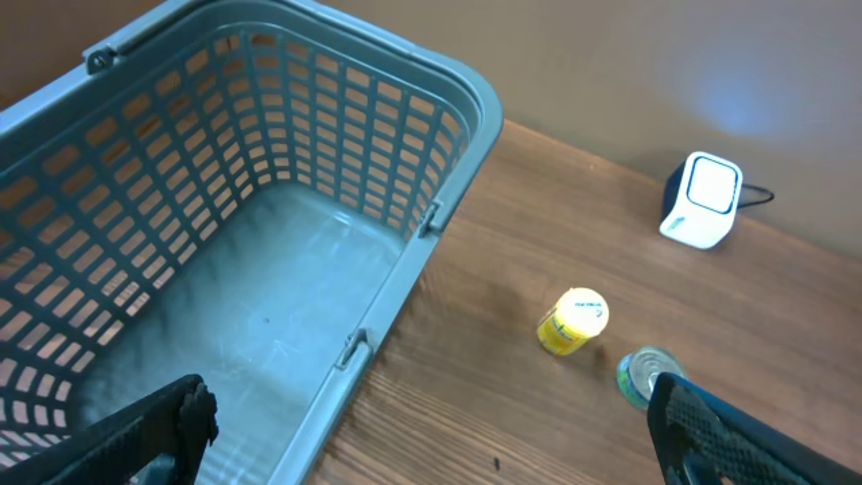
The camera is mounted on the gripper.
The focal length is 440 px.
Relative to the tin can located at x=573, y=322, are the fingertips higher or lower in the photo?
Lower

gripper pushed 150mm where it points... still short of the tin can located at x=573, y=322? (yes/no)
Yes

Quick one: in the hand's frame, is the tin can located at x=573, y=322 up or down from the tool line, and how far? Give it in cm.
Down 22.2cm

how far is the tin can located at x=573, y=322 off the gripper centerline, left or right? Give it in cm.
Right 15.8cm

